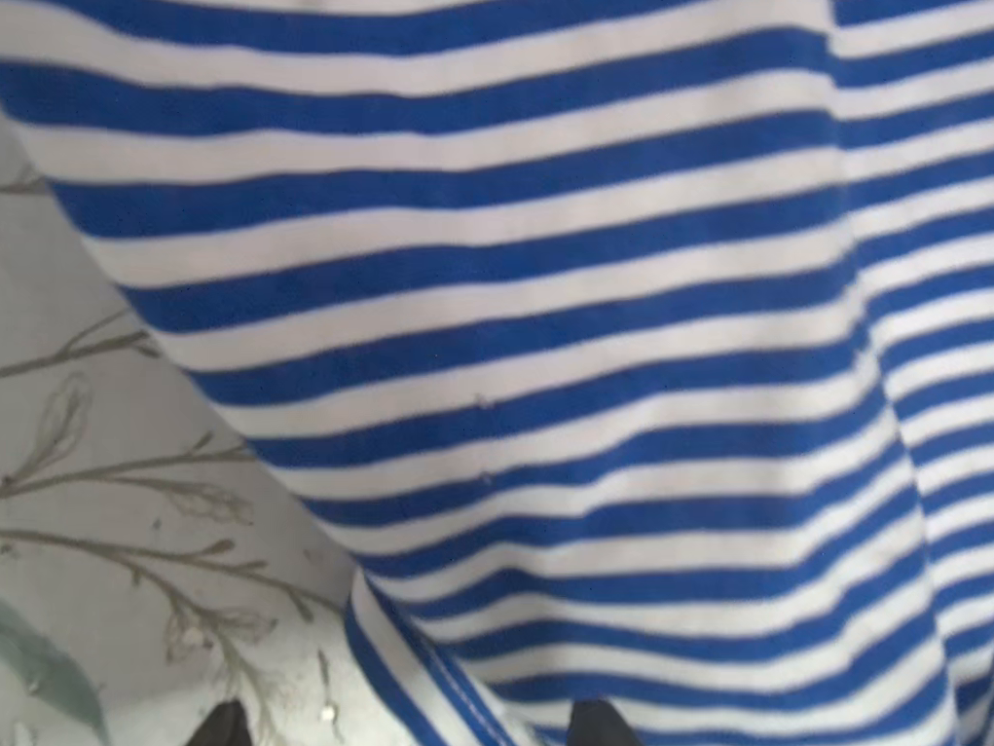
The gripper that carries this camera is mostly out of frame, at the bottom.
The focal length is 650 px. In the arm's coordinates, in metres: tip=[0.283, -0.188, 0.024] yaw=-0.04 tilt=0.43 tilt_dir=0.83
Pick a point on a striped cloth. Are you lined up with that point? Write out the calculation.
Striped cloth: pixel (534, 116)
Going straight down, the gripper lands at: (385, 667)
Gap right in the image ≈ 0.018 m
Gap up in the image ≈ 0.083 m
Image right, in the arm's axes = (cos(yaw), sin(yaw)) = (cos(-0.04), sin(-0.04)) = (0.999, -0.040)
Image up, in the arm's axes = (-sin(yaw), cos(yaw)) = (0.040, 0.999)
Move = gap right × image right + gap up × image up = 0.018 × (0.999, -0.040) + 0.083 × (0.040, 0.999) = (0.021, 0.082) m
Target = tip + move = (0.283, -0.188) + (0.021, 0.082) = (0.304, -0.106) m
Distance to move = √(0.021² + 0.082²) = 0.085 m
Lined up (within 0.02 m)? 0.085 ≥ 0.02, so no
